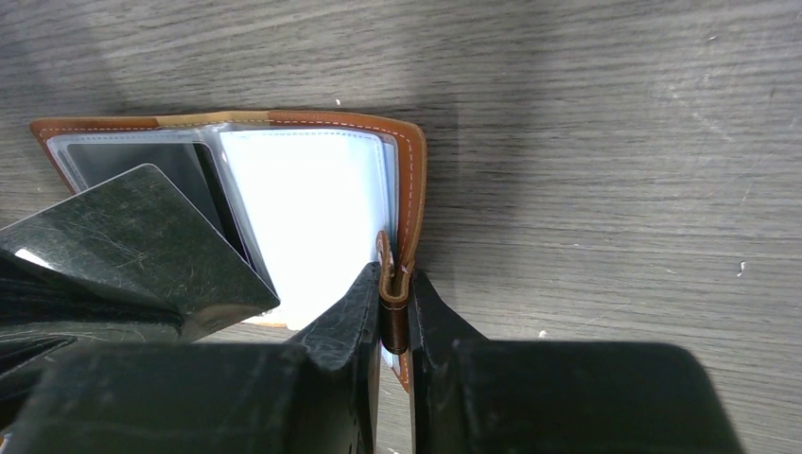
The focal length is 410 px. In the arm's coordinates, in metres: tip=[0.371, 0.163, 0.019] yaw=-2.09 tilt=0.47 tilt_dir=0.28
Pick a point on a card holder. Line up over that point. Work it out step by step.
Card holder: pixel (196, 134)
Going straight down, the gripper lands at: (400, 264)
Gap right in the picture: about -0.068 m
Gap up in the picture: about 0.047 m
Picture right, in the arm's axes = (cos(yaw), sin(yaw)) = (cos(-2.09), sin(-2.09)) = (-0.496, -0.868)
Picture up, in the arm's axes = (-sin(yaw), cos(yaw)) = (0.868, -0.496)
Move = gap right * picture right + gap up * picture up = -0.068 * (-0.496, -0.868) + 0.047 * (0.868, -0.496) = (0.075, 0.036) m
Target = tip + move = (0.371, 0.163) + (0.075, 0.036) = (0.446, 0.199) m
Length of the move = sqrt(0.075^2 + 0.036^2) = 0.083 m
Already lined up (within 0.02 m)? 0.083 >= 0.02, so no
